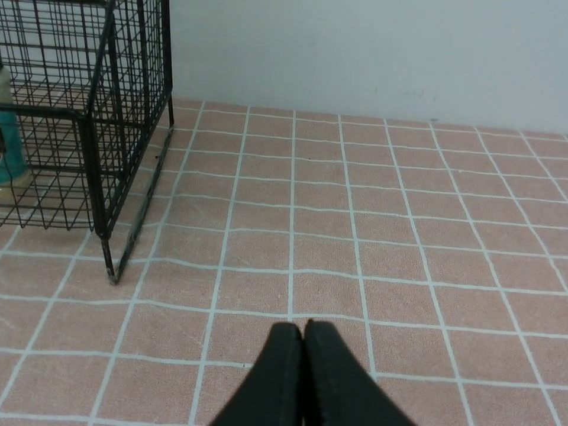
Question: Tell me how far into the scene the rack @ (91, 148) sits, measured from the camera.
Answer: 28.6cm.

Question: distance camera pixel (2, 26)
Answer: 55.3cm.

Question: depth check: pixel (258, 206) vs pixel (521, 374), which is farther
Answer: Pixel (258, 206).

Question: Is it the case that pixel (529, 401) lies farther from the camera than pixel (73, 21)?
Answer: No.

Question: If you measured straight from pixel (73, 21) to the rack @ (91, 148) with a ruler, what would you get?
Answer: 32.1cm.

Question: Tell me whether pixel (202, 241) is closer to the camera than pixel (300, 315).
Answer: No.

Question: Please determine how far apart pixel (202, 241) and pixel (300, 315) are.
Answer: 10.1cm.

